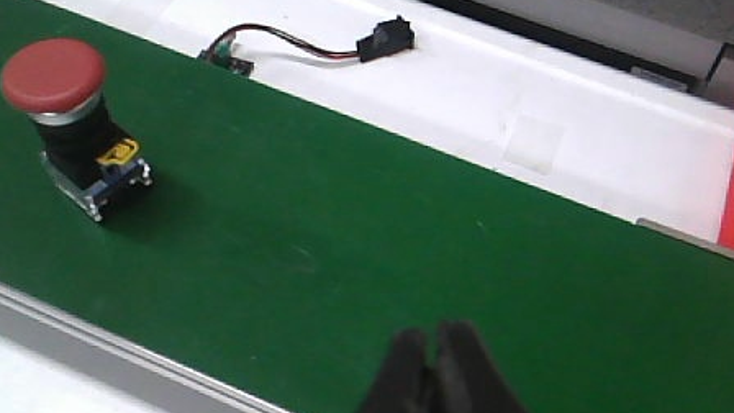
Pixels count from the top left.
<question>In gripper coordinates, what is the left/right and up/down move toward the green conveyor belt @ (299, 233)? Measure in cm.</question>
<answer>Left by 6 centimetres; down by 8 centimetres.</answer>
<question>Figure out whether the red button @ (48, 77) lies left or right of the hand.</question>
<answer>Left.</answer>
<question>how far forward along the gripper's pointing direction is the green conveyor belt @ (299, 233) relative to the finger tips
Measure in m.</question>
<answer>~0.23 metres.</answer>
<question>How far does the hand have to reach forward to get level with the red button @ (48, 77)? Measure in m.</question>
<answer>~0.19 metres.</answer>
